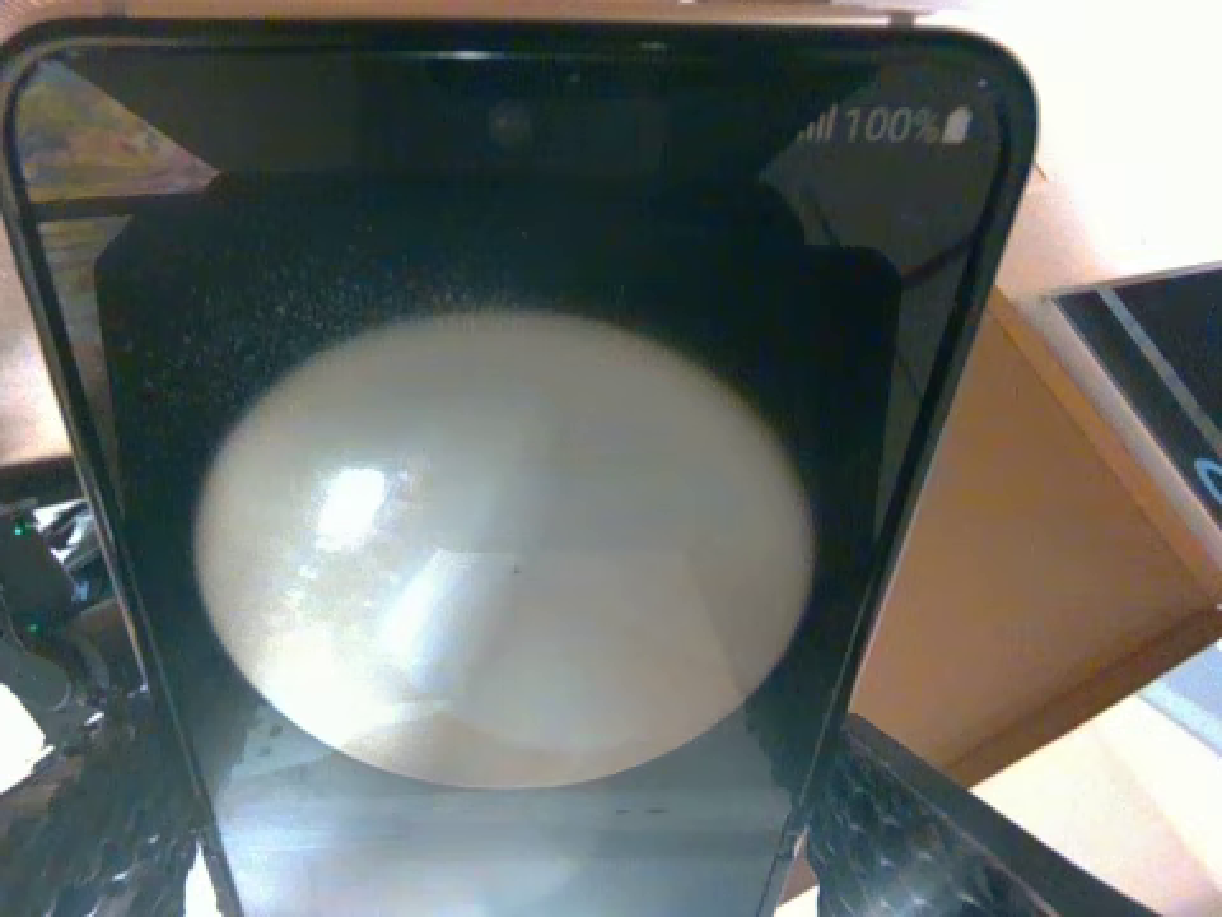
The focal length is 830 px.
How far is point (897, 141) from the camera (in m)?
0.059
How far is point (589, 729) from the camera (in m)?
0.087
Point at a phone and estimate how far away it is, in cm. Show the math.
Pixel: (505, 291)
Edges: (77, 461), (927, 461)
Size in pixels = 927 − 77 = 850 px
Real size ≈ 7.3 cm
Distance = focal length × real size / size in pixels = 830 × 7.3 / 850 = 7.1 cm
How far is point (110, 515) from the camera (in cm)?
7.4
